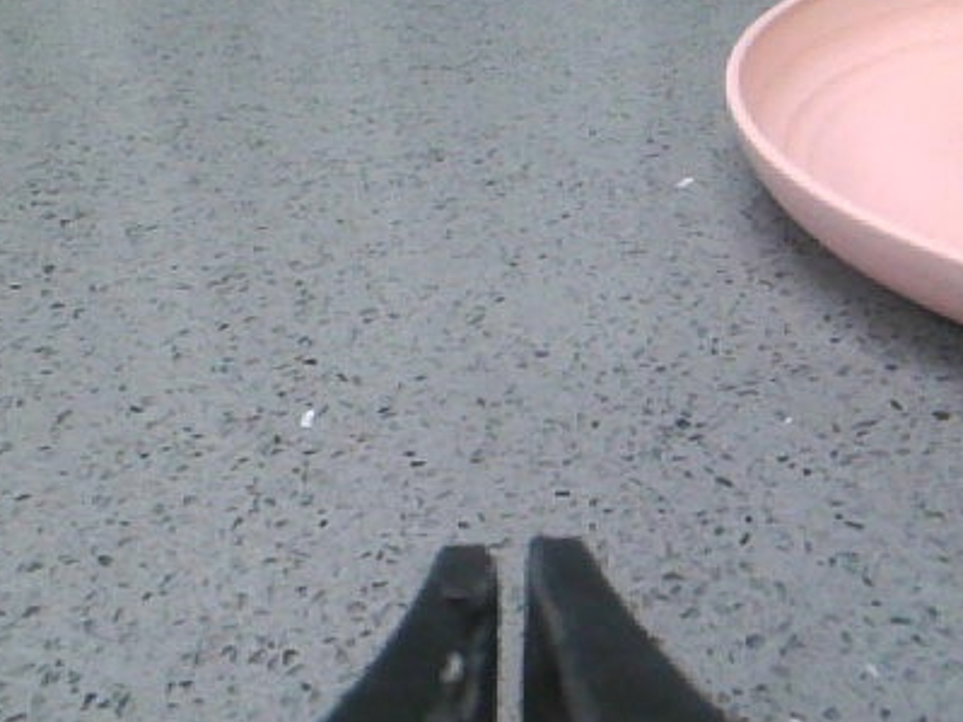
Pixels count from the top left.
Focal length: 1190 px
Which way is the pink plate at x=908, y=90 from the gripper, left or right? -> Right
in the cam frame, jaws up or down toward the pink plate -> Up
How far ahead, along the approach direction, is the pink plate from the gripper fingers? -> 21.6 cm
